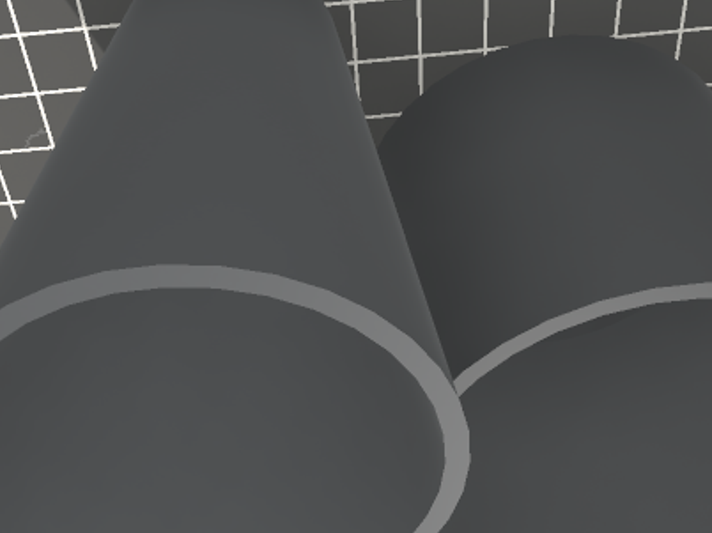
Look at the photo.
Question: Along the viewing direction, how far away is the cup at (202, 390)? Give it in cm.
Answer: 16.1 centimetres.

Question: Along the viewing direction, how far away is the mug at (647, 395)? Give it in cm.
Answer: 23.2 centimetres.

Question: Along the viewing direction, how far away is pixel (679, 378)? Give it in cm.
Answer: 22.9 centimetres.

Question: Along the viewing direction, how far away is pixel (583, 220)? Give it in cm.
Answer: 15.5 centimetres.

Question: Along the viewing direction, how far away is pixel (459, 64)? Give it in cm.
Answer: 20.5 centimetres.

Question: Along the viewing direction, how far away is pixel (665, 390)? Give it in cm.
Answer: 23.0 centimetres.

Question: Along the viewing direction, how far away is pixel (211, 200)? Give it in cm.
Answer: 10.5 centimetres.

